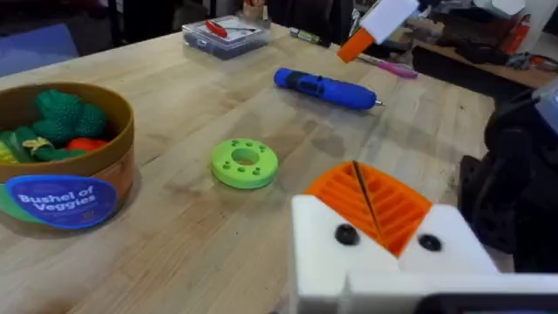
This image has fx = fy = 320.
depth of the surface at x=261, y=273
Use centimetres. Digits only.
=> 31.2
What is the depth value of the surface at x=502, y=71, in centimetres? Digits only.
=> 160.5
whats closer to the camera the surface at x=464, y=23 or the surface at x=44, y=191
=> surface at x=44, y=191
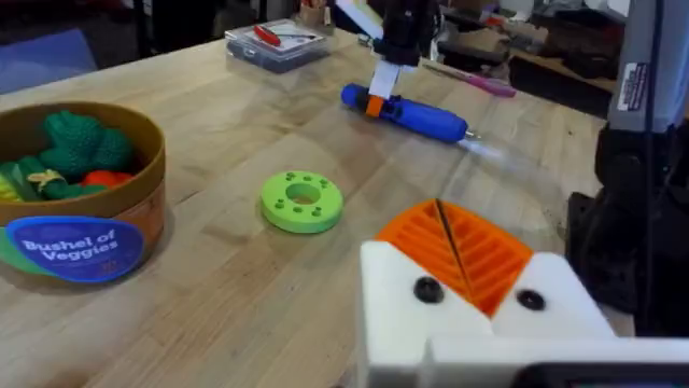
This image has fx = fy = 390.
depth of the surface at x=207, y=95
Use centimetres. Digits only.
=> 60.1
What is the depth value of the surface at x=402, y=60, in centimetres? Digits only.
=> 55.4
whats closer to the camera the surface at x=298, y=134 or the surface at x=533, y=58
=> surface at x=298, y=134
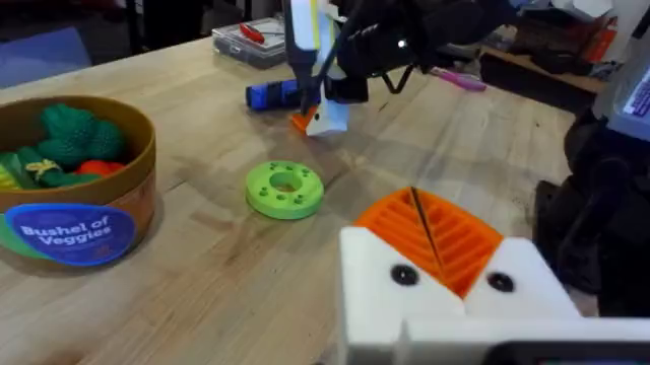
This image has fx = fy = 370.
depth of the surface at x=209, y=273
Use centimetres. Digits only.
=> 32.9
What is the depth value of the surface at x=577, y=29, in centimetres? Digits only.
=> 171.8
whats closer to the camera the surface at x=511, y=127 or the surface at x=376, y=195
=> surface at x=376, y=195
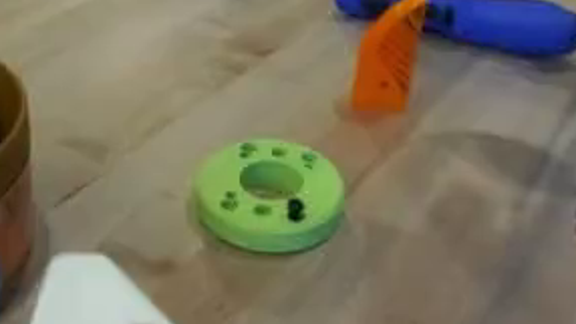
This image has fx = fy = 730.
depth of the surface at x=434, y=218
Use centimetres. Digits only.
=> 45.0
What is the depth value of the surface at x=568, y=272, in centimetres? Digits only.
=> 42.2
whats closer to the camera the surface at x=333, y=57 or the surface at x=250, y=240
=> surface at x=250, y=240
